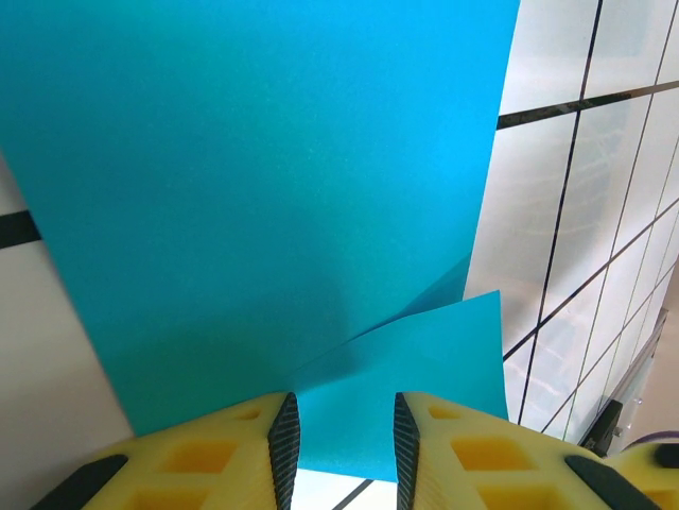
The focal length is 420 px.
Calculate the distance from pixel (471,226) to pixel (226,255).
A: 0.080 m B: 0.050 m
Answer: A: 0.080 m
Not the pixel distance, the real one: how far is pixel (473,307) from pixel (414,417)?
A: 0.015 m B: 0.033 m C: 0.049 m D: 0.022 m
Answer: C: 0.049 m
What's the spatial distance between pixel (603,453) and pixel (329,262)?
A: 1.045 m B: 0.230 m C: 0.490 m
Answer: C: 0.490 m
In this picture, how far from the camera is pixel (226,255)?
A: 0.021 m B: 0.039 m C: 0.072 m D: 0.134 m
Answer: C: 0.072 m
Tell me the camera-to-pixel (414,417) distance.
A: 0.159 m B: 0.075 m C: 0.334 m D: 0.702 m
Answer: B: 0.075 m
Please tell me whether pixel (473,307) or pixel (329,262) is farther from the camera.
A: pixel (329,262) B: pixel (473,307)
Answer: B: pixel (473,307)
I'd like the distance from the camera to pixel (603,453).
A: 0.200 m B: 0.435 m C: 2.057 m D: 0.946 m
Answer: B: 0.435 m
